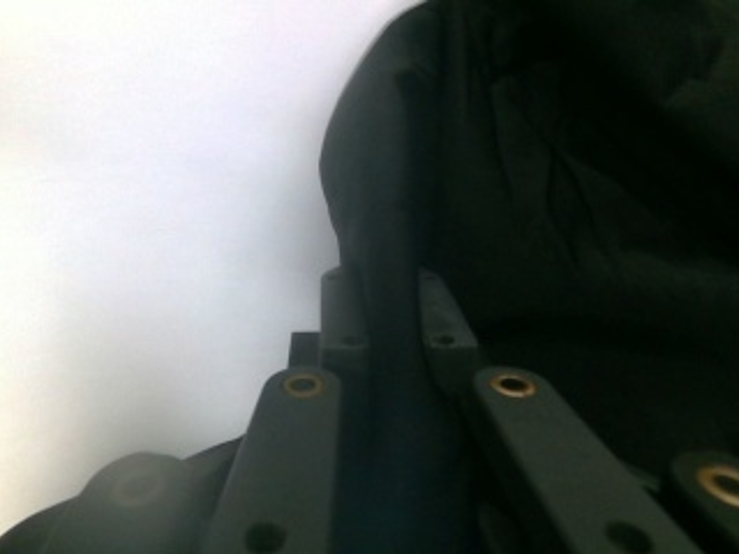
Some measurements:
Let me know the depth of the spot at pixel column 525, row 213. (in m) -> 0.166 metres
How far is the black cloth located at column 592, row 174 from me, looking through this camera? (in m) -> 0.177 metres
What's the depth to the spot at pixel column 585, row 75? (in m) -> 0.183 metres
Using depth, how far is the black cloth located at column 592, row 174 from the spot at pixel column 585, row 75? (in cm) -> 3.7 centimetres
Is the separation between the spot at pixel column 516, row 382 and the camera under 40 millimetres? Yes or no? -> no
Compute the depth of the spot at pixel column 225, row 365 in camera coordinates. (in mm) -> 116 millimetres
